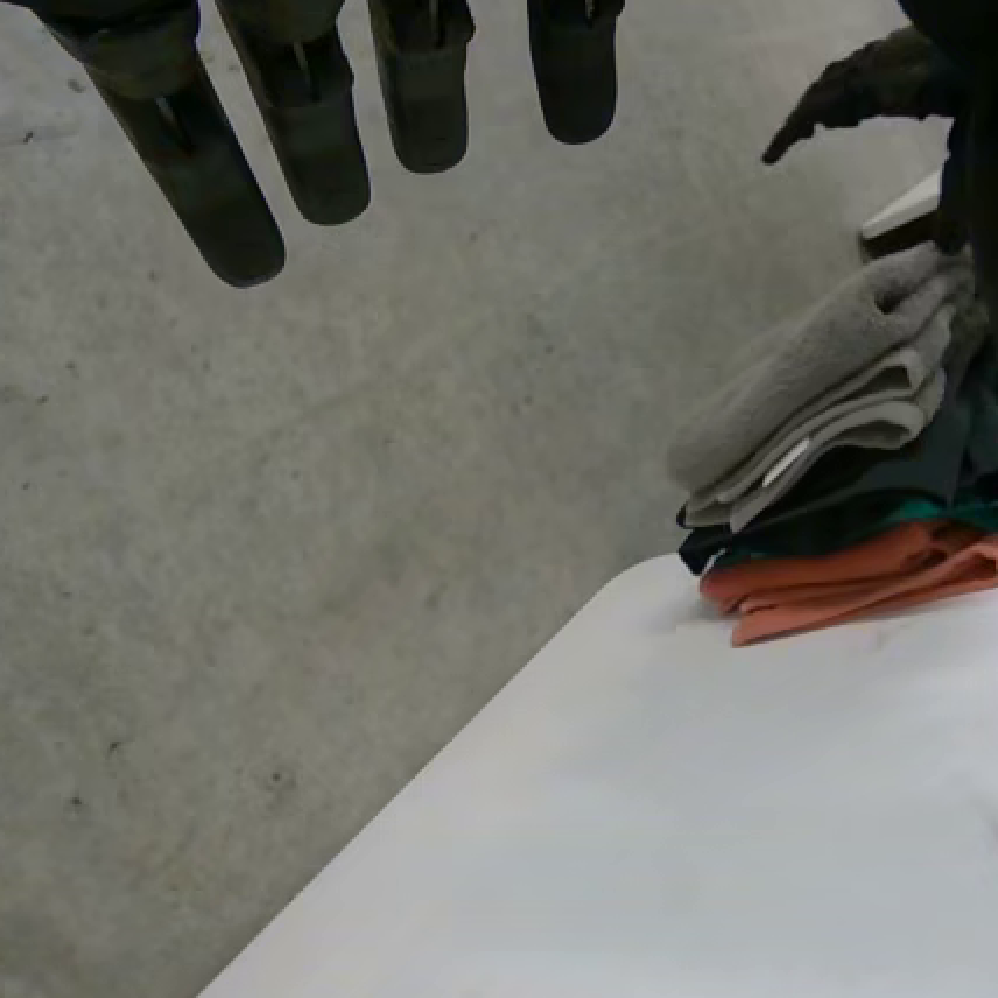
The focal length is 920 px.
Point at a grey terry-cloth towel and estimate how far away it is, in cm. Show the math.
Pixel: (889, 299)
Edge pixels: (668, 467), (947, 256)
Span in pixels = √((947 - 668)² + (467 - 256)²) = 350 px
Physical span ≈ 23.1 cm
Distance = focal length · physical span / span in pixels = 920 · 23.1 / 350 = 60.7 cm
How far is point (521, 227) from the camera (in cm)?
101.8
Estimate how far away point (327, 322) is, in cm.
80.2
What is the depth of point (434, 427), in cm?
86.4
